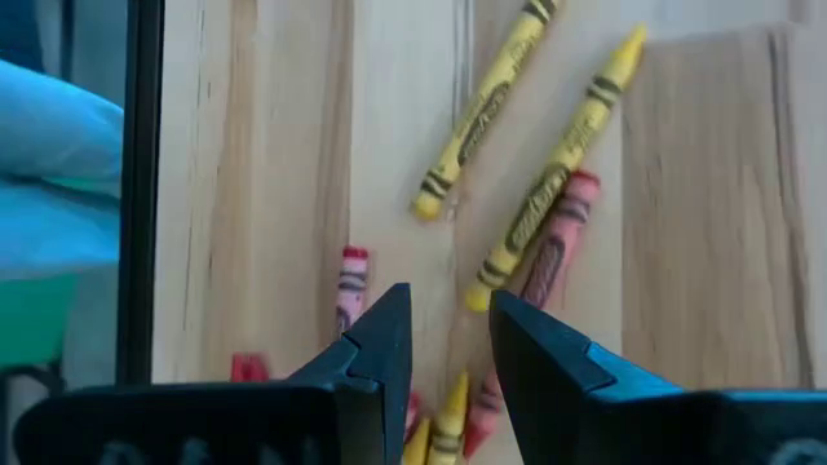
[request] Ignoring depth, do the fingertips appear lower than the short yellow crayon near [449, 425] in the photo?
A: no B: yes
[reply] A
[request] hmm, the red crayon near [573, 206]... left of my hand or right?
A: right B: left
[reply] A
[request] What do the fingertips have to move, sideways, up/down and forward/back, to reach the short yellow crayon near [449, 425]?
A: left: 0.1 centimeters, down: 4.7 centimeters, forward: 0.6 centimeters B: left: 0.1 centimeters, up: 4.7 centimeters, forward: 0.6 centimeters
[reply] A
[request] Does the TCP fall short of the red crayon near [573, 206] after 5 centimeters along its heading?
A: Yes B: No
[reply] B
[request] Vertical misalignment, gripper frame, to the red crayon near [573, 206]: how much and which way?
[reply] up: 2.0 centimeters
